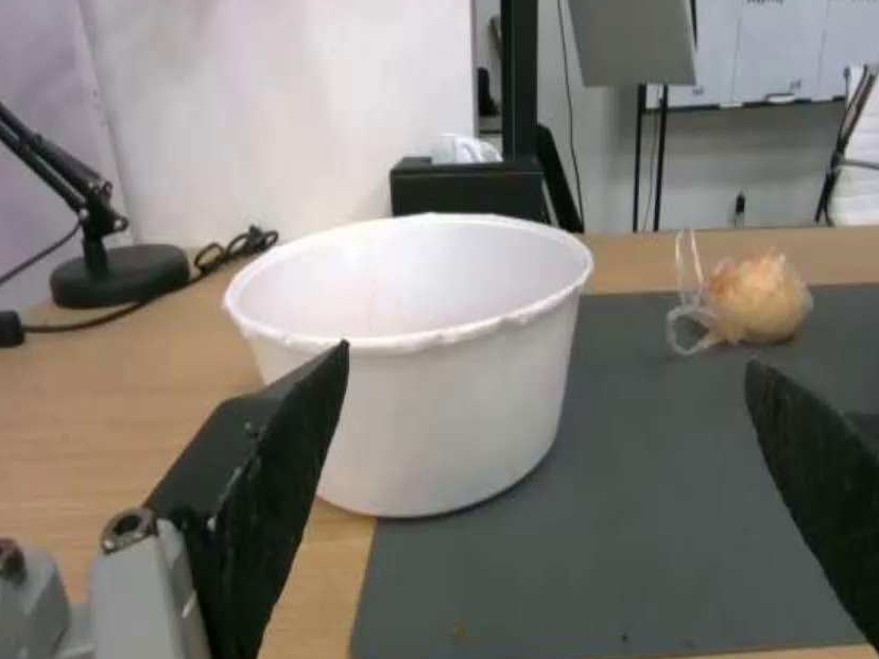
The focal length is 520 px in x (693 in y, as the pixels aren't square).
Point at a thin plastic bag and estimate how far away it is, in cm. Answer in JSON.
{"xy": [755, 300], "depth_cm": 45.5}
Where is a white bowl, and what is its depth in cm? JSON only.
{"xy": [453, 308], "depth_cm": 43.5}
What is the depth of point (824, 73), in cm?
273.1
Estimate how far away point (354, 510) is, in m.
0.29
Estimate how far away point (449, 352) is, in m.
0.24
